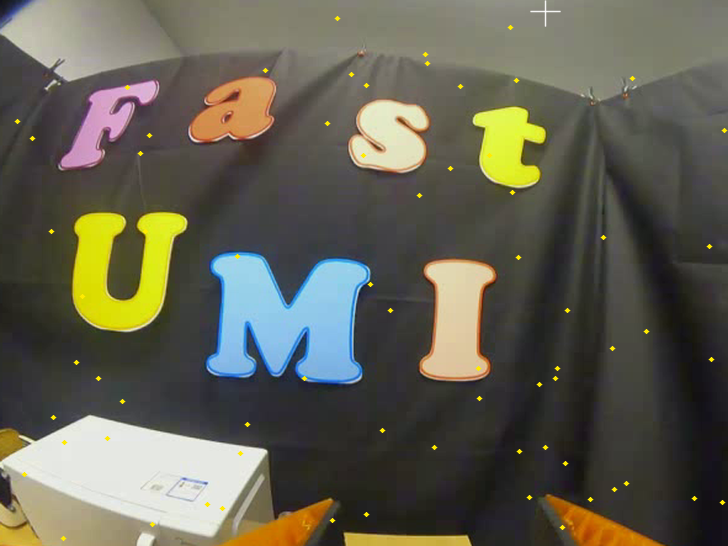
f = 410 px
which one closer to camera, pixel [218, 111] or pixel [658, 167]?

Pixel [658, 167], it seems.

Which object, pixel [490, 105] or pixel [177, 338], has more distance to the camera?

Pixel [490, 105], it's more distant.

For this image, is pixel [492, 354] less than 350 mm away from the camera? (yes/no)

no

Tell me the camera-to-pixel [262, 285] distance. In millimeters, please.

Looks like 839 mm.

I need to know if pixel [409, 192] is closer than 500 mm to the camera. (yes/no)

no

